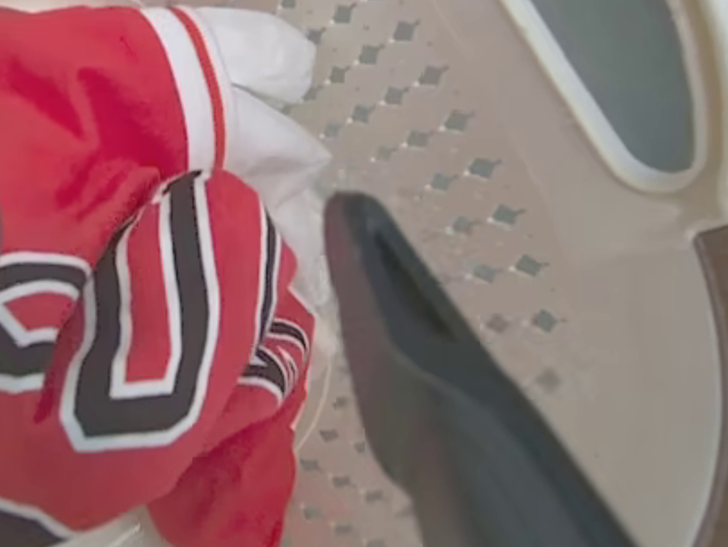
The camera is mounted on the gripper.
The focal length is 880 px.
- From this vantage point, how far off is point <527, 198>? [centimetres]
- 20.4 cm.
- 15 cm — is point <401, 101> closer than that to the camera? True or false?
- False.
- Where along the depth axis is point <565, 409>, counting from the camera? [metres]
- 0.202 m.
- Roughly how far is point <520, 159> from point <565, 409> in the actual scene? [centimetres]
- 5.4 cm.
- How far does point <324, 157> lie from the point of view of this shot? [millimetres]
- 240 mm.
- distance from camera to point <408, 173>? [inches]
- 8.9 in.
